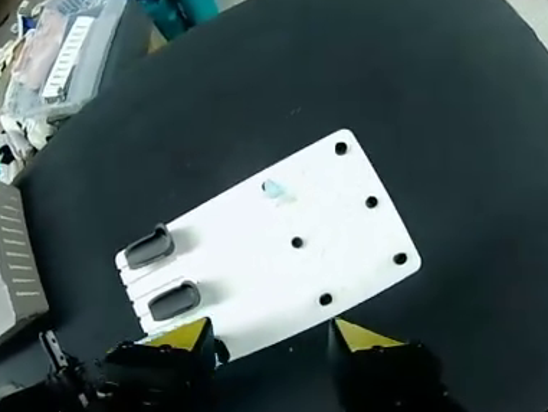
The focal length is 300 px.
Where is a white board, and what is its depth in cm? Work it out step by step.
Location: (261, 284)
Endpoints: (228, 190), (302, 330)
Apparent size = sqrt((302 - 228)**2 + (330 - 190)**2) = 158 px
Real size ~ 15.9 cm
Depth = focal length * real size / apparent size = 300 * 15.9 / 158 = 30.2 cm
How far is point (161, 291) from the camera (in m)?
0.307
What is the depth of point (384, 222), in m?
0.277
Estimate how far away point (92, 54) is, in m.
0.495
